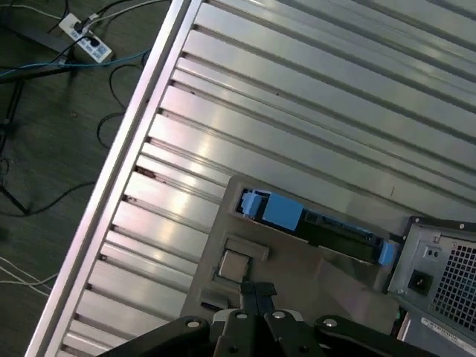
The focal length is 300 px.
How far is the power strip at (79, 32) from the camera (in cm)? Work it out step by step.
True span ~ 24.1 cm
Opposite edges: (64, 18), (107, 59)
Span in the image = sqrt((107 - 64)**2 + (59 - 18)**2) = 59 px
Depth = focal length * true span / span in the image = 300 * 24.1 / 59 = 122.5 cm
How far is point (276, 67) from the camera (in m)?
0.39
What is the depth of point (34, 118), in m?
1.20
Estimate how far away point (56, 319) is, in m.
0.37
